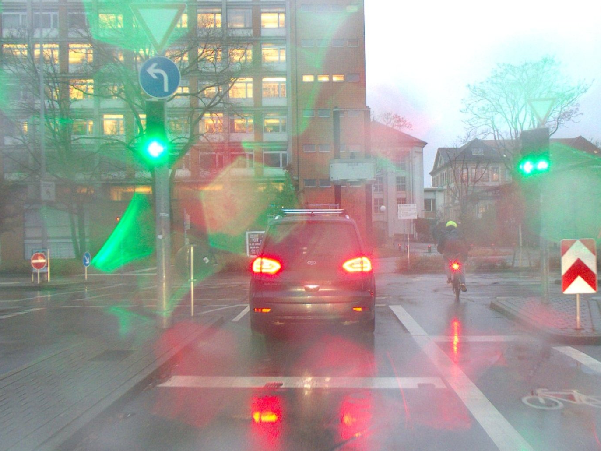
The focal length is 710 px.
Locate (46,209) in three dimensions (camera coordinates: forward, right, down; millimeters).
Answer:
(28504, -9953, -599)

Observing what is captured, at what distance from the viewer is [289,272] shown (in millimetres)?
9607

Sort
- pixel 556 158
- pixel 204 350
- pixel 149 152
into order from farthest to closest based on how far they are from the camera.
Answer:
1. pixel 149 152
2. pixel 556 158
3. pixel 204 350

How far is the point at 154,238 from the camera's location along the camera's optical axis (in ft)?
207

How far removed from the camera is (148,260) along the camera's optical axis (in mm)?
52623

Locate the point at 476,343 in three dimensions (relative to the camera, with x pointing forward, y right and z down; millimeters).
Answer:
(10266, 2597, 1659)

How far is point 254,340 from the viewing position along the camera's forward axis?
31.3ft

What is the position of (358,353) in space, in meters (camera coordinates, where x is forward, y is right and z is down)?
(9.39, 0.77, 1.62)

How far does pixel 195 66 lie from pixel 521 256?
216 inches

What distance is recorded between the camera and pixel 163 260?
162 ft

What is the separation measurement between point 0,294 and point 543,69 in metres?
22.1

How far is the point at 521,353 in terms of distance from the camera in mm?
10058

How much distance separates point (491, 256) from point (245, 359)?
154 inches

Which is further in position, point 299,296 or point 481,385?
point 481,385

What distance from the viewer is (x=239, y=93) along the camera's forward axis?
10.6 m

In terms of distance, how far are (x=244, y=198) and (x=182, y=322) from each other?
1.98m

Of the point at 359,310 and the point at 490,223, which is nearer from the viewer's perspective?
the point at 359,310

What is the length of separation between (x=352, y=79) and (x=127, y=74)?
6919 centimetres

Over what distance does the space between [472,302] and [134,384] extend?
17.7 ft

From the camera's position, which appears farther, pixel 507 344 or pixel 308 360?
pixel 507 344

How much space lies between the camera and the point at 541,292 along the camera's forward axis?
398 inches

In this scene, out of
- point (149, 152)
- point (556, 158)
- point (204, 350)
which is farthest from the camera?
point (149, 152)

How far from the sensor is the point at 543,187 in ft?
33.3
